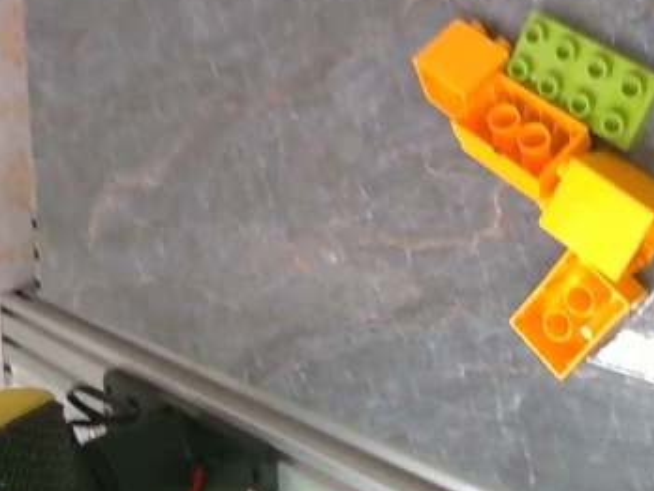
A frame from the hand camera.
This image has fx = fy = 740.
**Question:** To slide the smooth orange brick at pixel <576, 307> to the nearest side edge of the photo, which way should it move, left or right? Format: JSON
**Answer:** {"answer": "right"}

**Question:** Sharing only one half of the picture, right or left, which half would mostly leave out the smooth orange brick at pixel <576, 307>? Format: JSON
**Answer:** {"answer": "left"}

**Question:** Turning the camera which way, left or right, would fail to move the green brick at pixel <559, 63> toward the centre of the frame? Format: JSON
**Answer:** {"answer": "left"}

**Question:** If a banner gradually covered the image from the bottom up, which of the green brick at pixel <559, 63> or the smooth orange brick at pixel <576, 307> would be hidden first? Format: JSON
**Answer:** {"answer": "the smooth orange brick"}

